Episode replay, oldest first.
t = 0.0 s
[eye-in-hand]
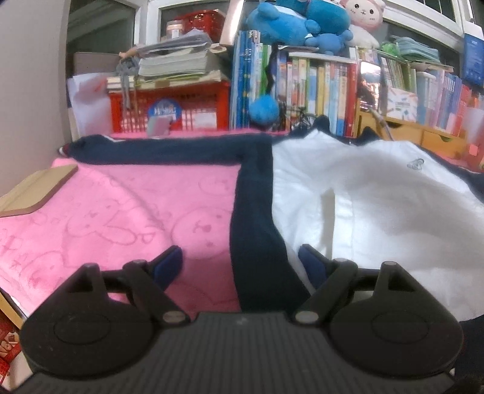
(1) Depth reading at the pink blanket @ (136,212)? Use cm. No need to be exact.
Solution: Roughly 20 centimetres
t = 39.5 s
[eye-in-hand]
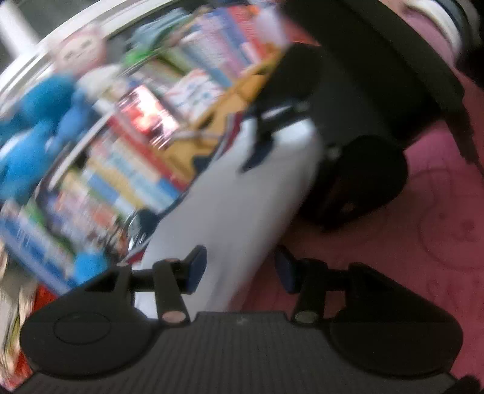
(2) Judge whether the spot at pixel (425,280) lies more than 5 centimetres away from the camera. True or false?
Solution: True
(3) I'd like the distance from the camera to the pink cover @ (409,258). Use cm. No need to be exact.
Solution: Roughly 11 centimetres
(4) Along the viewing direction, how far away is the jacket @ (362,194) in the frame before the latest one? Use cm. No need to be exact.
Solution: Roughly 22 centimetres
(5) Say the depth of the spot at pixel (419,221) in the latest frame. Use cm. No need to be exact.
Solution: Roughly 12 centimetres
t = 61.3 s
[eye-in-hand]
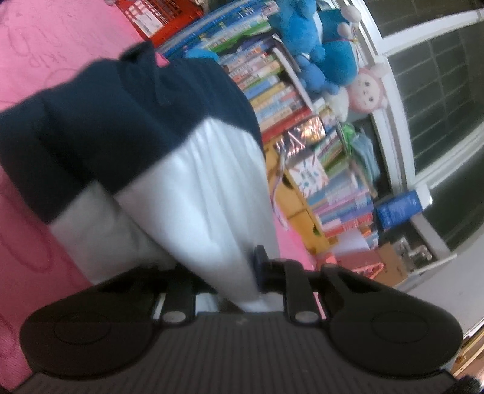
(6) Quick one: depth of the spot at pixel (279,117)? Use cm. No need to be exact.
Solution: Roughly 56 centimetres
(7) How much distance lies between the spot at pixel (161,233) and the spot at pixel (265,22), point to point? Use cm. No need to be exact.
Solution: Roughly 52 centimetres
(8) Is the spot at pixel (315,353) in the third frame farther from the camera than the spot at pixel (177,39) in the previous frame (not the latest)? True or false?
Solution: False
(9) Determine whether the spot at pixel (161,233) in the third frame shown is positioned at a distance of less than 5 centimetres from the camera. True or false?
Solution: False
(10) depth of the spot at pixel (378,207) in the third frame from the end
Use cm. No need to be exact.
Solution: Roughly 20 centimetres
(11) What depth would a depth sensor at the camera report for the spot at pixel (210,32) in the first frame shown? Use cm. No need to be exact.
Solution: Roughly 48 centimetres
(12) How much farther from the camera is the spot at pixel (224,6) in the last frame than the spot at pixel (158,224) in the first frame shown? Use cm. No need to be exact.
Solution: 16 centimetres
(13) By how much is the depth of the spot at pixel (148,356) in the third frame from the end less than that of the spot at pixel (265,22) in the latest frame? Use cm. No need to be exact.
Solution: 35 centimetres
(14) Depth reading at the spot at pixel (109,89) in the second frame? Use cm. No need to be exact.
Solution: Roughly 41 centimetres
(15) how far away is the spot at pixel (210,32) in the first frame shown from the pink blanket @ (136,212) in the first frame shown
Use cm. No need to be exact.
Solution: Roughly 53 centimetres
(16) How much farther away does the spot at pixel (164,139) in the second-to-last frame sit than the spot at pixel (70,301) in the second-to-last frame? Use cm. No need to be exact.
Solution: Roughly 40 centimetres
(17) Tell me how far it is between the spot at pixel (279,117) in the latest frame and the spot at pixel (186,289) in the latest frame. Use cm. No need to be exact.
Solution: Roughly 56 centimetres
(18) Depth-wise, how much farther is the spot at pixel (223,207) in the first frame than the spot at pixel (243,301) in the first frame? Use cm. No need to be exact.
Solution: Roughly 10 centimetres
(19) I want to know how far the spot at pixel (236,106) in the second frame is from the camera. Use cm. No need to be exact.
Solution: Roughly 51 centimetres
